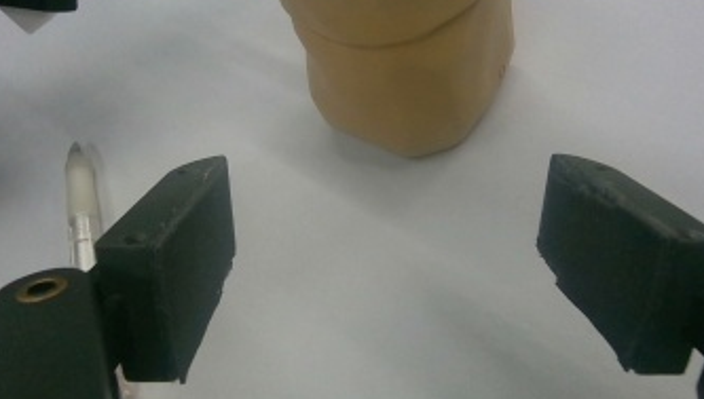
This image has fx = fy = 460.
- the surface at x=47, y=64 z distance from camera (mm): 284
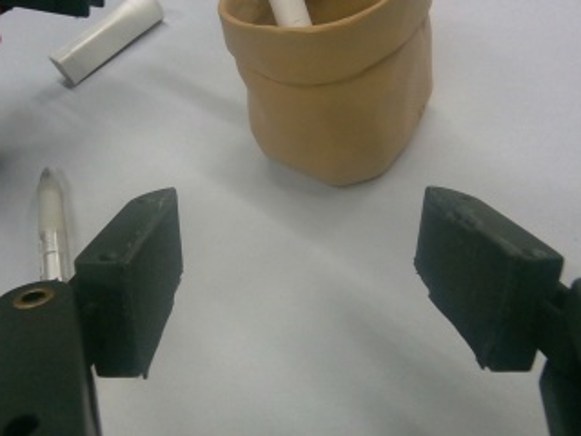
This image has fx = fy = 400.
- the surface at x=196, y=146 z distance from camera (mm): 211
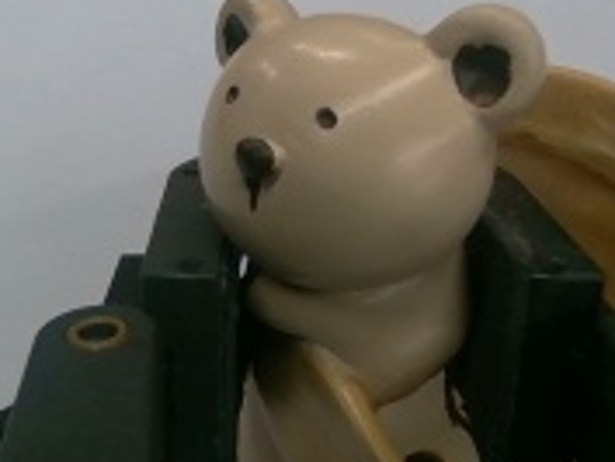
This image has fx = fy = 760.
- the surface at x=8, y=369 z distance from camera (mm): 149
